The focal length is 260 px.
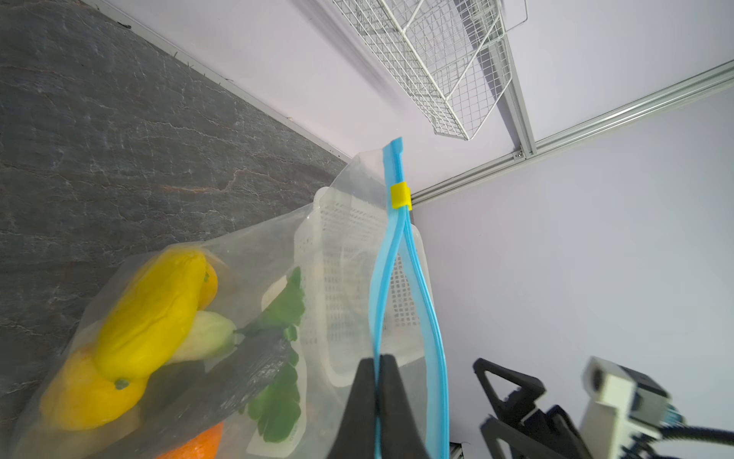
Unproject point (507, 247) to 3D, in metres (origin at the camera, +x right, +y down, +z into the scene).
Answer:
(0.407, 0.061, 0.773)

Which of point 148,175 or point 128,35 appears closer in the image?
point 148,175

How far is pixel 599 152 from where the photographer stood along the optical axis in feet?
2.248

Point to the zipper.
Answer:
(394, 163)

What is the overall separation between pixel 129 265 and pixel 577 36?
73.8 centimetres

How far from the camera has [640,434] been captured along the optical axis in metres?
0.214

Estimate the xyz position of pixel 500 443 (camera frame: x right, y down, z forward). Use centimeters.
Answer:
(11.3, 17.8, 22.6)

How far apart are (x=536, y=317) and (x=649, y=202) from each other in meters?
0.366

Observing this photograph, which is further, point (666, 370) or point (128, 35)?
point (666, 370)

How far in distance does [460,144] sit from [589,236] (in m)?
0.400

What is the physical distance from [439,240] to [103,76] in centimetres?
84.1

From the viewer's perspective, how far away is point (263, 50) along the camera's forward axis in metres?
0.422

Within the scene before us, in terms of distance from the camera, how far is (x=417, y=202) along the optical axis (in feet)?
3.164

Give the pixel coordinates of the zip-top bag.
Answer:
(245, 255)

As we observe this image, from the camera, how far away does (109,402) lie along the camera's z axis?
17.3cm

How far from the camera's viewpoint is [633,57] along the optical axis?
513 millimetres

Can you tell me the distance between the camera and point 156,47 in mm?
357

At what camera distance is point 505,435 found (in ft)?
0.706

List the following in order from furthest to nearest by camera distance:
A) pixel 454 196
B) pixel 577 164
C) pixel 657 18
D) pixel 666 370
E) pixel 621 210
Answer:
pixel 454 196 → pixel 577 164 → pixel 621 210 → pixel 666 370 → pixel 657 18
